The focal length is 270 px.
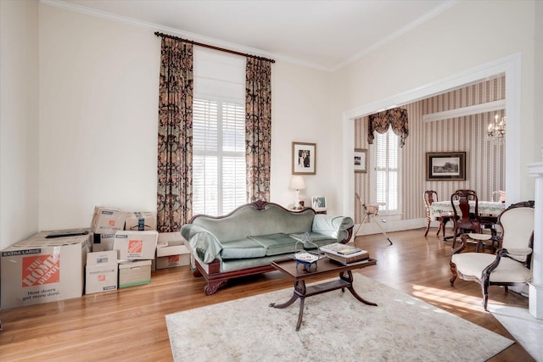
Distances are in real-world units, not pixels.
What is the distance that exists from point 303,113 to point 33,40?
444cm

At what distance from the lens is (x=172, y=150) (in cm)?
442

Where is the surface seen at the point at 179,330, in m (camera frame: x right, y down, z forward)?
(-0.84, 1.36, 2.45)

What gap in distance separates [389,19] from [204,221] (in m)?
4.27

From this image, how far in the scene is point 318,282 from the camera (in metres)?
3.57

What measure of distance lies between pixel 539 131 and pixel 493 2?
1731 millimetres

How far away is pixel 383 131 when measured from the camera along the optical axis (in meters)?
6.80

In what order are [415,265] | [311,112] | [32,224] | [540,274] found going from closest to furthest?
[540,274] → [32,224] → [415,265] → [311,112]

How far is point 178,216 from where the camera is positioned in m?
4.44

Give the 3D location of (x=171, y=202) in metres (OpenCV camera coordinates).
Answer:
(-1.63, 0.35, 4.41)

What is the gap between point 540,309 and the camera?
267 cm

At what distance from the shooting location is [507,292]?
3271 mm

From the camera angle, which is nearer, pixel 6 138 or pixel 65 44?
pixel 6 138

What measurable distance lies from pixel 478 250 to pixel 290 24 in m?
4.89

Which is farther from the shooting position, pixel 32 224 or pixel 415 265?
pixel 415 265

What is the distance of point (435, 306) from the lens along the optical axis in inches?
116

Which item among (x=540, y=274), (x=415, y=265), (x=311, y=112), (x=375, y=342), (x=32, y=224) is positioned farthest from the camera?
(x=311, y=112)

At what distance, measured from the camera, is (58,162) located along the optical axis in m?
3.81

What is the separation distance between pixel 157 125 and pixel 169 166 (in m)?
0.70

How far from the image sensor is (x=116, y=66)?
164 inches

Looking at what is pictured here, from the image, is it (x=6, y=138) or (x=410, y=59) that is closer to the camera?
(x=6, y=138)

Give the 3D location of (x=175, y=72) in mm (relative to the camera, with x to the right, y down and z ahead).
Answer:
(-1600, -1804, 4465)

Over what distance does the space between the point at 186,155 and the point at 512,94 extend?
454 centimetres
